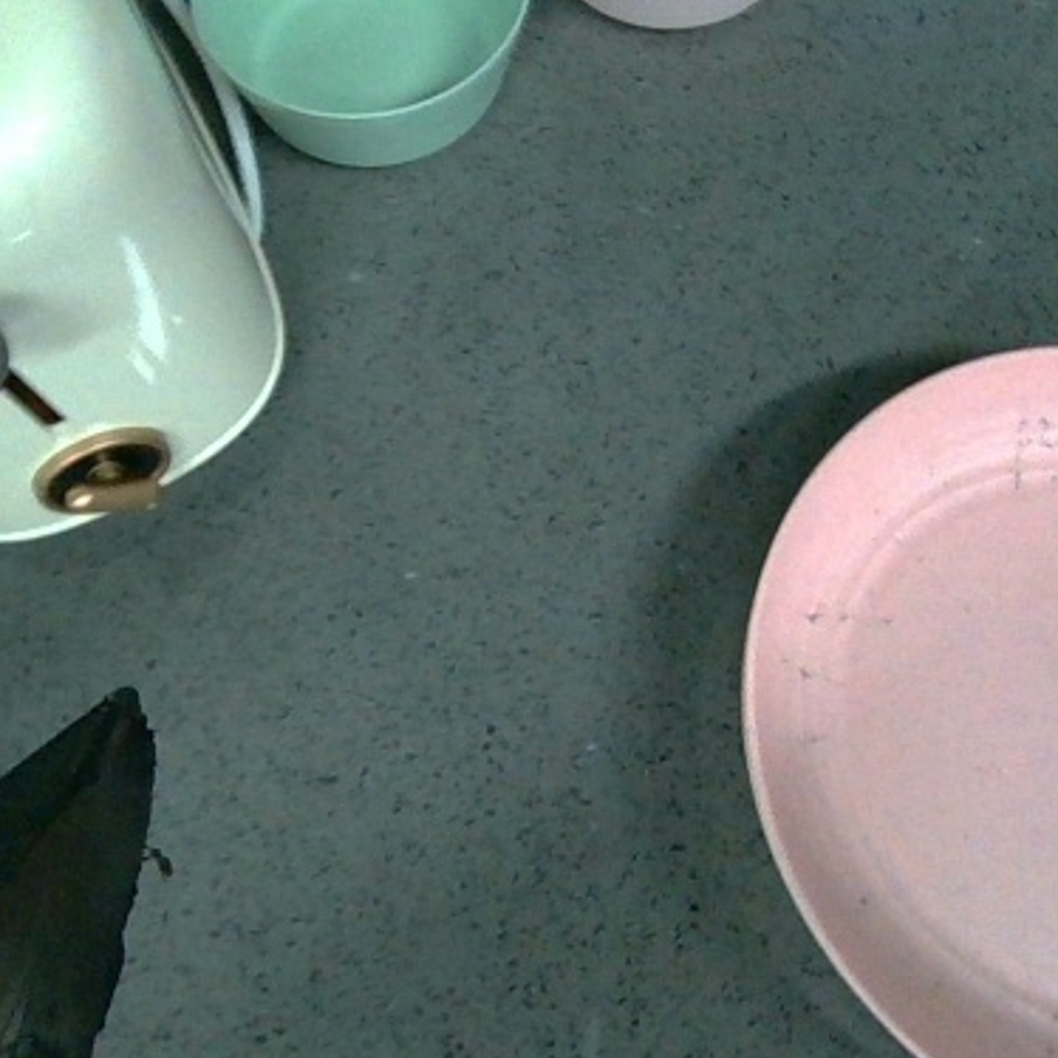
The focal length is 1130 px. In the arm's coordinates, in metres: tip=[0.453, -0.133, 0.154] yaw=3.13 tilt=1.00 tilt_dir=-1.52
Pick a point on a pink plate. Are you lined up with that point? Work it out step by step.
Pink plate: pixel (1019, 620)
Spot straight below the gripper: (591, 959)
Error right in the picture ≈ 0.132 m
Error up in the picture ≈ 0.097 m
Picture right, in the arm's axes = (cos(yaw), sin(yaw)) = (cos(3.13), sin(3.13)) = (-1.000, 0.012)
Picture up, in the arm's axes = (-sin(yaw), cos(yaw)) = (-0.012, -1.000)
Move = error right × picture right + error up × picture up = 0.132 × (-1.000, 0.012) + 0.097 × (-0.012, -1.000) = (-0.133, -0.095) m
Goal = tip + move = (0.453, -0.133) + (-0.133, -0.095) = (0.320, -0.228) m
Length of the move = √((-0.133)² + (-0.095)²) = 0.163 m
Lined up (within 0.02 m)? 0.163 ≥ 0.02, so no
